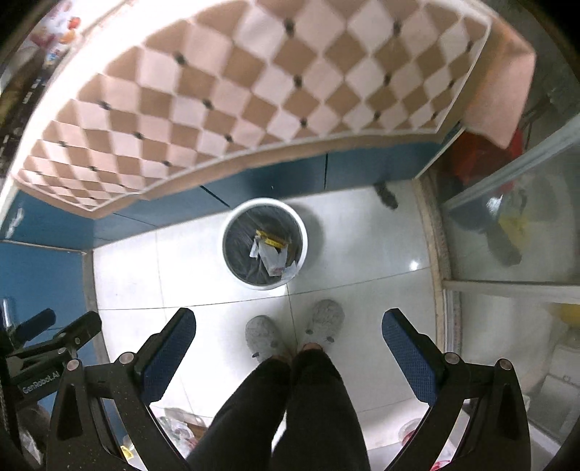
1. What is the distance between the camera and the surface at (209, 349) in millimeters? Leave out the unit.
851
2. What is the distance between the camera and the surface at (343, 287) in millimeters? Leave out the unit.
828
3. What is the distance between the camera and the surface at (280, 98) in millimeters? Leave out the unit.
253
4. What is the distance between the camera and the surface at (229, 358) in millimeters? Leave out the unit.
840
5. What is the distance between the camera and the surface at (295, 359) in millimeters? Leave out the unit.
744
